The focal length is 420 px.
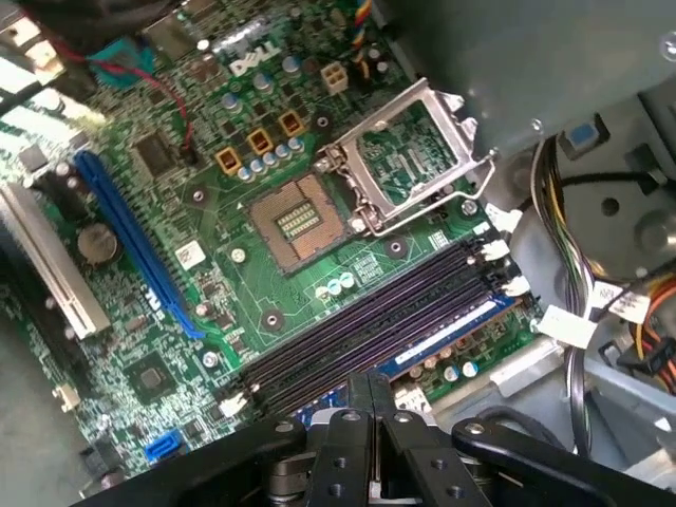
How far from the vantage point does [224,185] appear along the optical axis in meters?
0.217

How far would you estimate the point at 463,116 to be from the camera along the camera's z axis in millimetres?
194

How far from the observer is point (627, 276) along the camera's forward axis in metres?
0.229

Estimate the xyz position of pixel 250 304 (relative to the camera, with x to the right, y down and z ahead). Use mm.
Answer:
(-46, 25, 219)

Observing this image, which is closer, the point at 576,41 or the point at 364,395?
the point at 576,41

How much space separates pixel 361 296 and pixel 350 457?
129mm

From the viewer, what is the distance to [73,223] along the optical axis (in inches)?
8.55

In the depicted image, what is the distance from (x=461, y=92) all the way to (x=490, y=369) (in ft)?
0.479

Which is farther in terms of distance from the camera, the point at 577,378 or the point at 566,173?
the point at 566,173

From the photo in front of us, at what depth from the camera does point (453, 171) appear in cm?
19.4

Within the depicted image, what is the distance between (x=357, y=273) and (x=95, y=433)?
6.49 inches

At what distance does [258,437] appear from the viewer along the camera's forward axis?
0.327 feet

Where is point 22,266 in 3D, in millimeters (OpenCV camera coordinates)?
(-162, 4, 212)

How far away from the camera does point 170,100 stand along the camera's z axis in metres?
0.215

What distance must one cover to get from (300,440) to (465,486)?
0.136ft

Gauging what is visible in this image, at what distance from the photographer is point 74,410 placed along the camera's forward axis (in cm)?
22.2

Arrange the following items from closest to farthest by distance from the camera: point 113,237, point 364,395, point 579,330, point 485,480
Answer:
point 485,480, point 364,395, point 579,330, point 113,237

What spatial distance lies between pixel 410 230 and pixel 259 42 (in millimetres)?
125

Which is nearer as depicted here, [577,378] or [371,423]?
[371,423]

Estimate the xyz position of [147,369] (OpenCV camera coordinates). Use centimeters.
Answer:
(-10.2, 5.9, 22.0)

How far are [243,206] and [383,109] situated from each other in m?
0.085

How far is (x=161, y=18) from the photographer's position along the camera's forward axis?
175mm

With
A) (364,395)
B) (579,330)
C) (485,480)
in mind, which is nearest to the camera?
(485,480)
